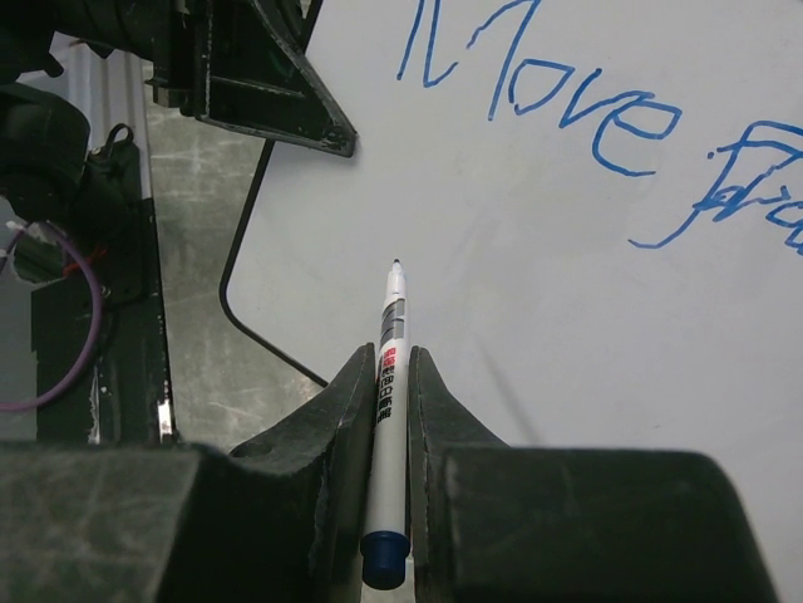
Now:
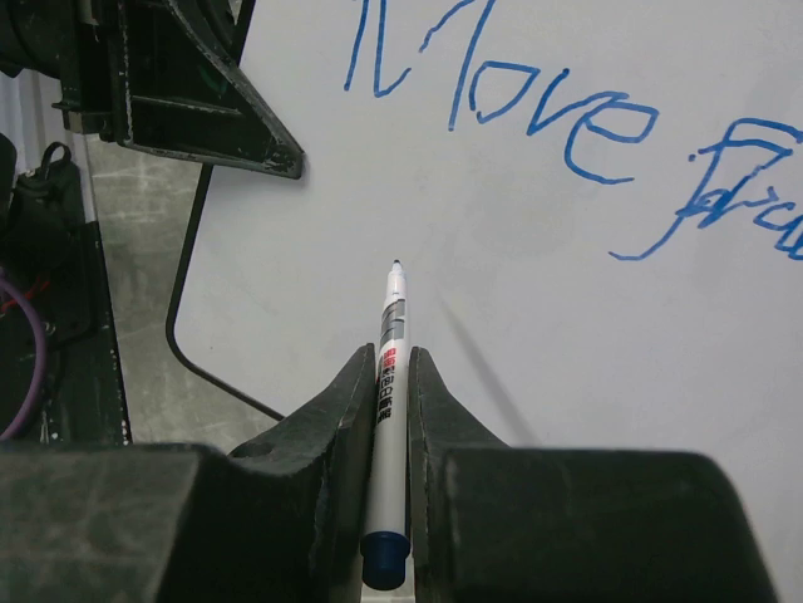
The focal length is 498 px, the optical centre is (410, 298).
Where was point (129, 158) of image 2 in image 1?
[185, 142]
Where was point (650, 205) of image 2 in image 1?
[669, 197]
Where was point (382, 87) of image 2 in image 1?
[430, 78]
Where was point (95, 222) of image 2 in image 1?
[151, 199]
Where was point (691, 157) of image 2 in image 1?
[710, 155]
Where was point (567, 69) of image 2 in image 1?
[600, 69]
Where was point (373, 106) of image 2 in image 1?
[421, 95]
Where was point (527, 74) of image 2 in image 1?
[563, 72]
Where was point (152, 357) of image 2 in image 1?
[195, 324]
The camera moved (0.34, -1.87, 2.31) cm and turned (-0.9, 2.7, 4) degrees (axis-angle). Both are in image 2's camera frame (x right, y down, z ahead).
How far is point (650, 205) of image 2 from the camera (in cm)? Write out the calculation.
Match in image 1: (669, 197)
Lens distortion: small
With the camera's turn undone = (669, 197) rotated by (0.9, -2.7, -4) degrees = (633, 175)
Shift in y = 175 - 205 = -30 px
Pixels from centre = 175 - 298 = -123 px
Depth = (focal length * move down - pixels from centre * move ahead) / shift = (498 * (-1.87) - (-123) * 2.31) / (-30) = (-931.26 - (-284.13)) / (-30) = -647.13 / (-30) = 21.6 cm
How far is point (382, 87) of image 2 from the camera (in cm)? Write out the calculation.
Match in image 1: (430, 78)
Lens distortion: small
With the camera's turn undone = (430, 78) rotated by (0.9, -2.7, -4) degrees = (391, 69)
Shift in y = 69 - 87 = -18 px
Pixels from centre = 69 - 298 = -229 px
Depth = (focal length * move down - pixels from centre * move ahead) / shift = (498 * (-1.87) - (-229) * 2.31) / (-18) = (-931.26 - (-528.99)) / (-18) = -402.27 / (-18) = 22.3 cm
